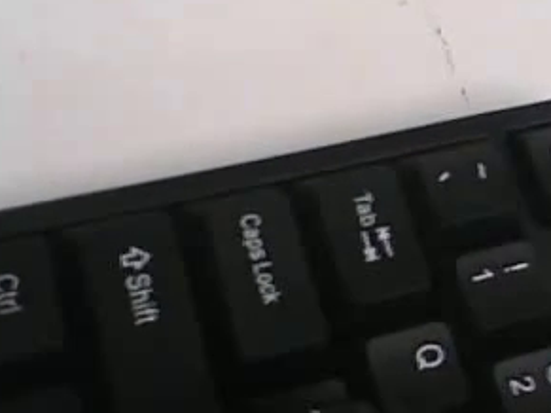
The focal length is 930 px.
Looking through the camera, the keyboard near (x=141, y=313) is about 0.143 m away.
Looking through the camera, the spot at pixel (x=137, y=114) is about 0.181 m away.
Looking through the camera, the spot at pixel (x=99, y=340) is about 0.142 m away.
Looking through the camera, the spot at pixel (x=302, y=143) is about 0.184 m away.
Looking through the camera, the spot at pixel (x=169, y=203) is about 0.155 m away.
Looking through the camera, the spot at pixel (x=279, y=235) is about 0.151 m away.
